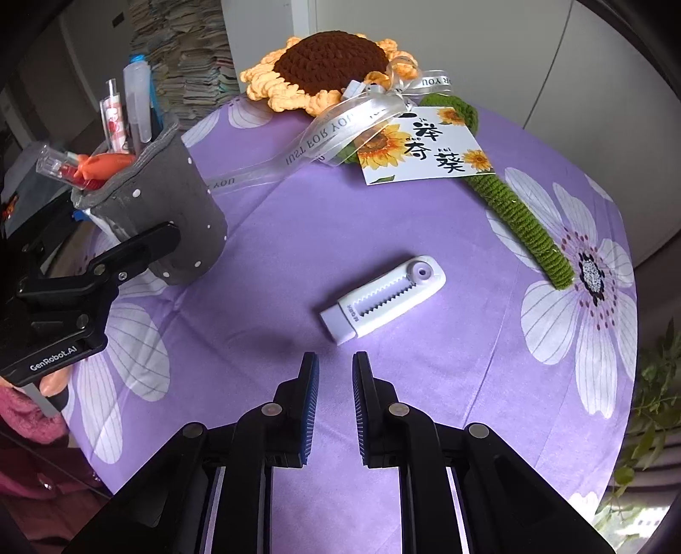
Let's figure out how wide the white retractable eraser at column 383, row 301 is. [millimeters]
I'd estimate 26 millimeters.
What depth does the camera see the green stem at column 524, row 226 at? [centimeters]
Roughly 16.3 centimeters from the viewpoint.
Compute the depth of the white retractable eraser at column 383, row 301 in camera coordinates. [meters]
Close to 0.146 meters.
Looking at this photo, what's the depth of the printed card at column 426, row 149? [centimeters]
Its depth is about 17.9 centimeters.
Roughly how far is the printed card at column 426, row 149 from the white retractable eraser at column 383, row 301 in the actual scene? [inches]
Somewhere around 5.1 inches.
